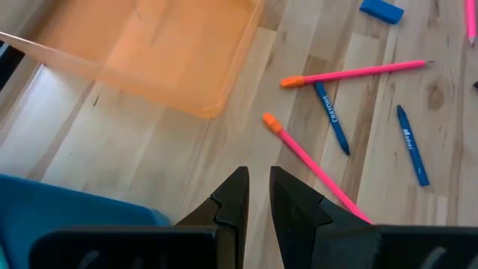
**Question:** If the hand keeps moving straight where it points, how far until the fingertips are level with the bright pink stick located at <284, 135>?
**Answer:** Roughly 141 mm.

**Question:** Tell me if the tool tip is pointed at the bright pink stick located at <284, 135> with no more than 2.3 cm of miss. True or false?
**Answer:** False.

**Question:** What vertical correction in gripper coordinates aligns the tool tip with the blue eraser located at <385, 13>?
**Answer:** Up by 97 mm.

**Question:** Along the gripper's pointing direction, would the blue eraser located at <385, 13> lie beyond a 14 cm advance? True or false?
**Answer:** True.

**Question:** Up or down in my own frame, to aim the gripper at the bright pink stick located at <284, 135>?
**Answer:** Down.

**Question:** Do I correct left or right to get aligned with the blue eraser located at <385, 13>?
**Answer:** Right.

